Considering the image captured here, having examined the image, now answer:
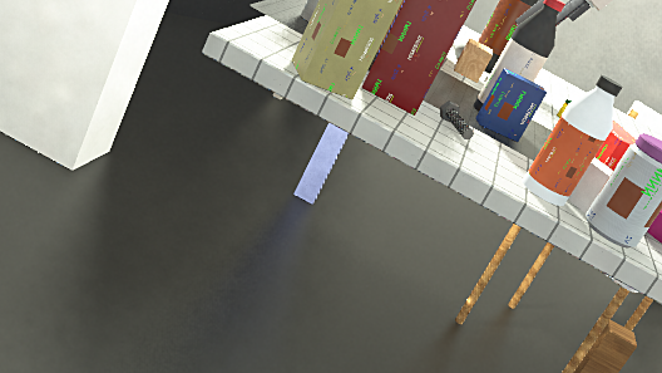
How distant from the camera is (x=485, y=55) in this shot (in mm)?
1504

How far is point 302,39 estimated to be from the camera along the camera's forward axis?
107.5cm

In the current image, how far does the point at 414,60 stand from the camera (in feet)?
3.628

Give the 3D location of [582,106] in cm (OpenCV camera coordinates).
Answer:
(30.9, -9.9, 102.9)

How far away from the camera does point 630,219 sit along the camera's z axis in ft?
3.323

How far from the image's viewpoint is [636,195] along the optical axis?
1.004 metres

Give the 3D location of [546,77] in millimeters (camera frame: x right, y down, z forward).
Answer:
(503, -256, 1968)

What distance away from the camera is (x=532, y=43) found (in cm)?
127.0

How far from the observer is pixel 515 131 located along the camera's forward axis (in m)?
1.256

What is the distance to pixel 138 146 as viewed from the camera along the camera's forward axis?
2827 mm

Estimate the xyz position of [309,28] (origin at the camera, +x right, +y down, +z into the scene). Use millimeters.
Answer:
(-27, -196, 1065)

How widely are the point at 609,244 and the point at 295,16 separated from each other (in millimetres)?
594

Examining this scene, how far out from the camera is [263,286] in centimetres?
239.4

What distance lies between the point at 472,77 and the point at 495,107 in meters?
0.293
